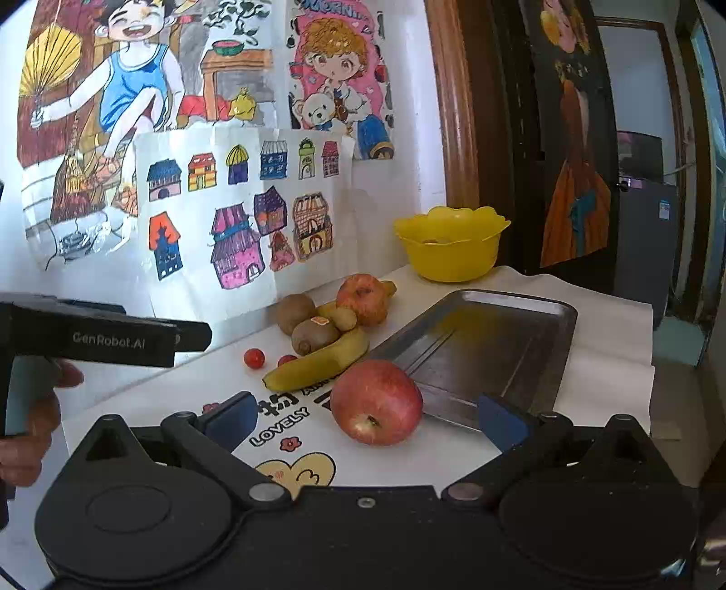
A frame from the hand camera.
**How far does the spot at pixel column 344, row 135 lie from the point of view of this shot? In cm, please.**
51.9

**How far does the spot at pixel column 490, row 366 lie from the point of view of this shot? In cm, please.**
35.7

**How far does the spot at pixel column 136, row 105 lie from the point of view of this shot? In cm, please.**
27.8

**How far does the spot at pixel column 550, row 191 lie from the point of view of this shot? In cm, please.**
85.2

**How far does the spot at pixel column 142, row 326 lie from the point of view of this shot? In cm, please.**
14.0

